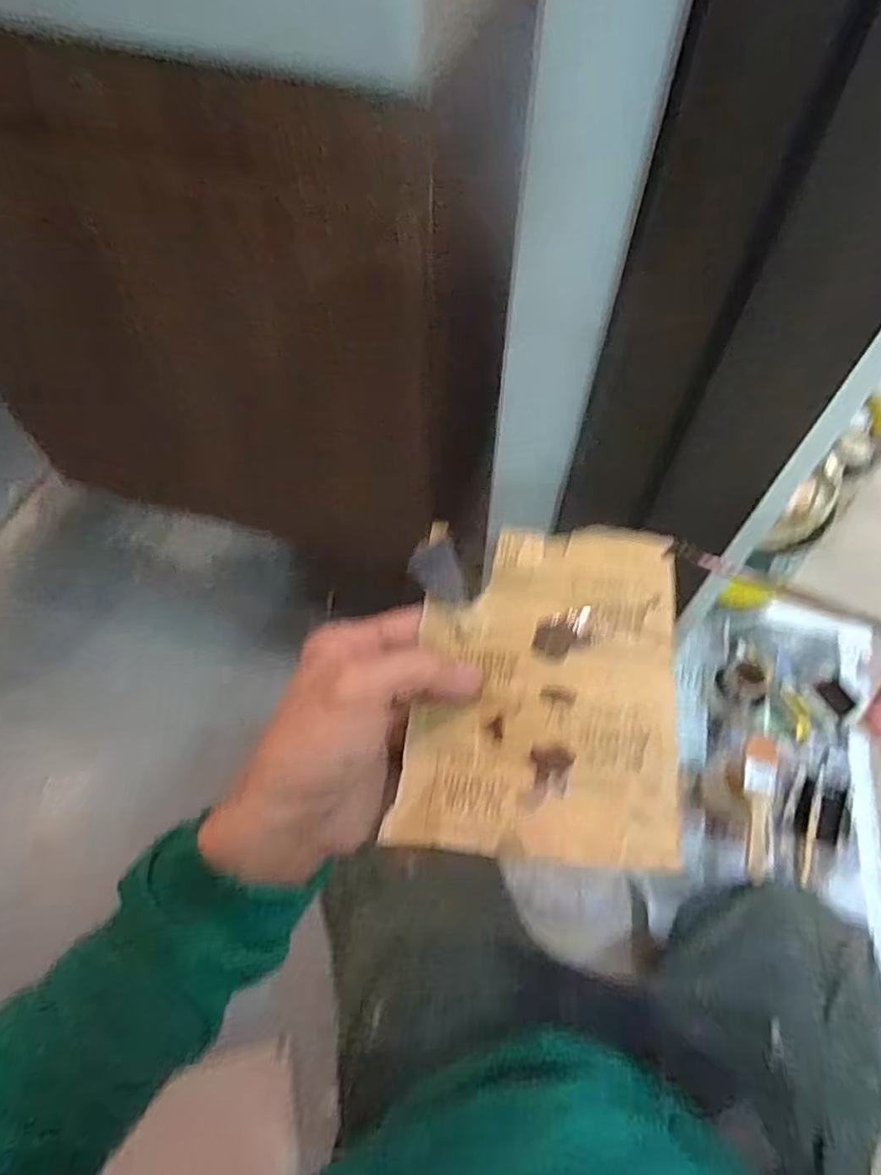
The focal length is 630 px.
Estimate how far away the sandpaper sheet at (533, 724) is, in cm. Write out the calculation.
Edge pixels: (529, 531), (529, 862)
True size ≈ 14.6 cm
Size in the image = 862 - 531 = 331 px
Depth = focal length · true size / size in the image = 630 · 14.6 / 331 = 27.8 cm
